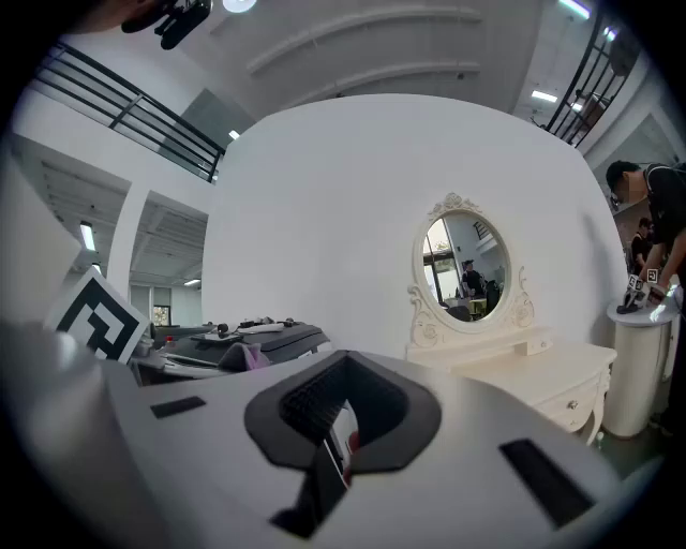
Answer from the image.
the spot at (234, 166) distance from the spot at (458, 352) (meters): 2.604
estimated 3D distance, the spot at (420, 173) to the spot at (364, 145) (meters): 0.438
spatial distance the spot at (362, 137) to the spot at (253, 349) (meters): 1.310
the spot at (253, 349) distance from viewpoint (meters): 0.168
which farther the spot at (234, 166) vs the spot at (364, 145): spot at (234, 166)
